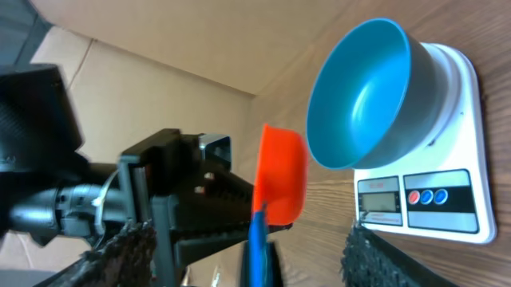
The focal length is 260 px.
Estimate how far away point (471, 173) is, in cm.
22.5
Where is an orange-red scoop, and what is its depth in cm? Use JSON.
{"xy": [281, 176], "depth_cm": 13.7}
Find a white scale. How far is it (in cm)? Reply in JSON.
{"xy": [423, 194], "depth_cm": 26.2}
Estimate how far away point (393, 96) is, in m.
0.309
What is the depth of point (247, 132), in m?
1.009
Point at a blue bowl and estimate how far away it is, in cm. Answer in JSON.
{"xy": [375, 103], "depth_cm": 33.3}
